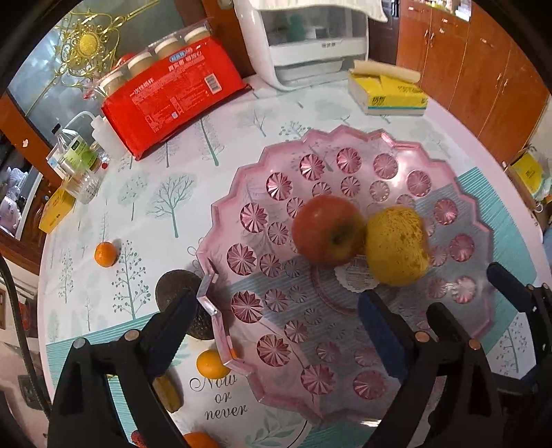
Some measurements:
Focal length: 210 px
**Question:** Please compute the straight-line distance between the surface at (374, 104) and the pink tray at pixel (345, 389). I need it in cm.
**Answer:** Roughly 39.6 centimetres

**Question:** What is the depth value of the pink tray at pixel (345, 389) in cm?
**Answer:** Roughly 12.0 centimetres

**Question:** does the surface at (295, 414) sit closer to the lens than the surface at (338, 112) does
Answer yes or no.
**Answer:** Yes

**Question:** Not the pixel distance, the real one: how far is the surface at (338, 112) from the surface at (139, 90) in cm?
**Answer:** Roughly 37.7 centimetres

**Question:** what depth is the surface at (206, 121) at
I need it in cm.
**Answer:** Roughly 37.7 centimetres

